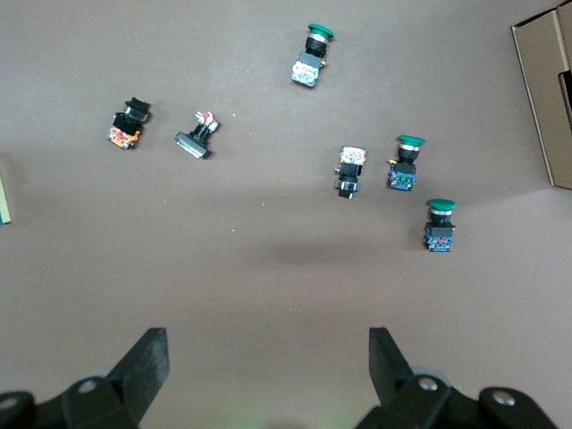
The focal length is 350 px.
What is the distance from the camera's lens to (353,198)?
54.9 centimetres

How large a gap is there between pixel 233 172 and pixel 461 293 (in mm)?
427

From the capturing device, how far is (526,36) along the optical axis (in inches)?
17.98

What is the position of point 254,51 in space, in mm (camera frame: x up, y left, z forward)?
(242, 50, 507)

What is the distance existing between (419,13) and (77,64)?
20.24 inches

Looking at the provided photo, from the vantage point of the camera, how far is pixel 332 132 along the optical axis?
0.527 m

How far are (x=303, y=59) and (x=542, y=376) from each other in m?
0.667

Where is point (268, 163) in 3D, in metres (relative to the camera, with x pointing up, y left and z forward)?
(0.083, 0.031, 0.544)

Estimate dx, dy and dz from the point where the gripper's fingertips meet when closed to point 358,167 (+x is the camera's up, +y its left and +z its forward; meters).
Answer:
(0.131, -0.115, 0.349)

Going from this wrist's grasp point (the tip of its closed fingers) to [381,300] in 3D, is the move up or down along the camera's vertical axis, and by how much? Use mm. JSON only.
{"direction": "down", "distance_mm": 85}

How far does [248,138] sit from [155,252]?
252 mm

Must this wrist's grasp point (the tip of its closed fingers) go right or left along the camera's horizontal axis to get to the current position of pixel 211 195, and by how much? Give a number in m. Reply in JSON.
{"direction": "left", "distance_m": 0.114}

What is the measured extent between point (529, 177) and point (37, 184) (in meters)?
0.792

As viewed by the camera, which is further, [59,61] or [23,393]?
[59,61]

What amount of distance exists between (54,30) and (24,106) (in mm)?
129

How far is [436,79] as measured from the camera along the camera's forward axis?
500 millimetres

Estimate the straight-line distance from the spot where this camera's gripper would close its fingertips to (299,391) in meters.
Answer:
0.547

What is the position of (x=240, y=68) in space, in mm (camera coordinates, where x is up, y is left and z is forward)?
(220, 71, 514)

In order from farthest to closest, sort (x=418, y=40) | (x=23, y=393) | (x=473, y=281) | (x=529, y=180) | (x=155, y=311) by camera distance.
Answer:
(x=155, y=311)
(x=473, y=281)
(x=529, y=180)
(x=418, y=40)
(x=23, y=393)

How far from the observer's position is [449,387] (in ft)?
0.332

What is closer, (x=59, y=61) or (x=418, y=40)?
(x=418, y=40)

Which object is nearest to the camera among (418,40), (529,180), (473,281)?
(418,40)

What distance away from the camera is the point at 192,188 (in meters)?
0.562

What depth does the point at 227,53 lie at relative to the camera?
51.0 cm

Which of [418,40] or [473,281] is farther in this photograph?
[473,281]

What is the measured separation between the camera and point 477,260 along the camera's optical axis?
55.9 cm

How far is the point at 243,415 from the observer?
662mm
